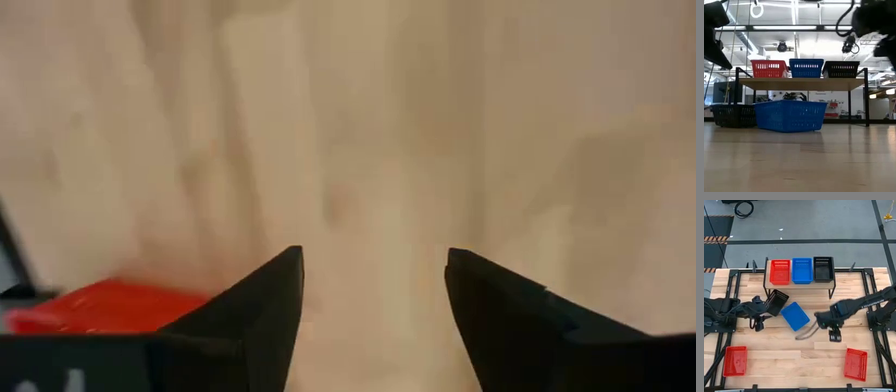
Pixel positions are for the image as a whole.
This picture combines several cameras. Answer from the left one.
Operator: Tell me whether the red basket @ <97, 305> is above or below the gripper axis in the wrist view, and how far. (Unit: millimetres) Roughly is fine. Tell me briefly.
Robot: Nudge it 90 mm down.
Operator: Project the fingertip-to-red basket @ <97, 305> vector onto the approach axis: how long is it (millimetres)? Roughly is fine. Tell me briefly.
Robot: Around 93 mm forward.
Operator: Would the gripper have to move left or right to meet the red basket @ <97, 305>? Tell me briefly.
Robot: Left, no doubt.
